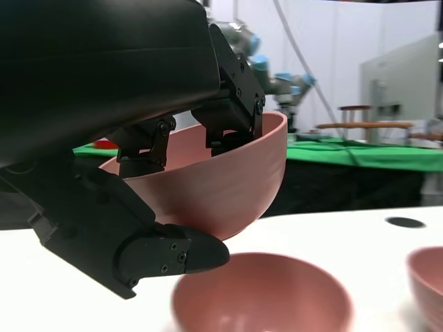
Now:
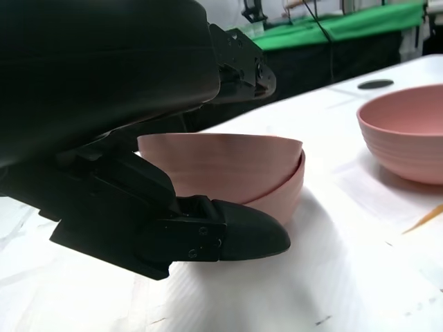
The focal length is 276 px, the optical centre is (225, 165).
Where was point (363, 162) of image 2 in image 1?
[405, 317]
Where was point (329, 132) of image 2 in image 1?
[360, 265]
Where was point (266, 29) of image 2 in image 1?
[296, 141]
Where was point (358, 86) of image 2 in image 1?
[386, 219]
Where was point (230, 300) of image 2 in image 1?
out of view
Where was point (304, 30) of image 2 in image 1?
[332, 150]
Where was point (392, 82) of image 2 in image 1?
[423, 225]
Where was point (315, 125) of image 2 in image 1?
[343, 252]
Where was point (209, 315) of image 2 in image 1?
out of view
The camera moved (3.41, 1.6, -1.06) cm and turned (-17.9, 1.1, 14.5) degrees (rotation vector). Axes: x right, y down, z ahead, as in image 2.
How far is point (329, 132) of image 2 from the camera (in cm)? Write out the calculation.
Same point in image 1: (360, 265)
Lens distortion: small
Without the rotation = (360, 265) rotated by (17.9, -1.1, -14.5) degrees = (357, 141)
Shift in x = 357 - 329 = 28 px
Pixels from centre = 357 - 225 = 132 px
Depth = (focal length × move right - pixels from centre × move ahead) / shift = (276 × 3.41 - 132 × (-1.06)) / 28 = (941.16 - (-139.92)) / 28 = 1081.08 / 28 = 38.6 cm
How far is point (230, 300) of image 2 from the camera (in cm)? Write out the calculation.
Same point in image 1: out of view, so can't triangulate
Estimated depth ≈ 17.8 cm
